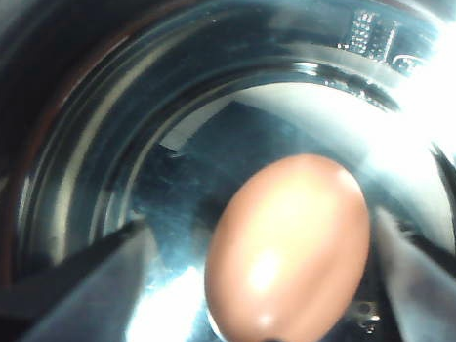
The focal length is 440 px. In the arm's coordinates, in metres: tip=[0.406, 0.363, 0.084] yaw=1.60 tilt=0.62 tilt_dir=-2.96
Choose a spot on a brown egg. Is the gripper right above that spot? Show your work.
Brown egg: at (289, 251)
Where the gripper would land: (266, 228)
Gap right in the image ≈ 0.008 m
Gap up in the image ≈ -0.006 m
Image right, in the arm's axes = (cos(yaw), sin(yaw)) = (cos(1.60), sin(1.60)) = (-0.029, 1.000)
Image up, in the arm's axes = (-sin(yaw), cos(yaw)) = (-1.000, -0.029)
Move = gap right * image right + gap up * image up = 0.008 * (-0.029, 1.000) + (-0.006) * (-1.000, -0.029) = (0.006, 0.008) m
Target = tip + move = (0.406, 0.363) + (0.006, 0.008) = (0.412, 0.371) m
Length of the move = sqrt(0.006^2 + 0.008^2) = 0.010 m
Lined up (within 0.02 m)? 0.010 < 0.02, so yes
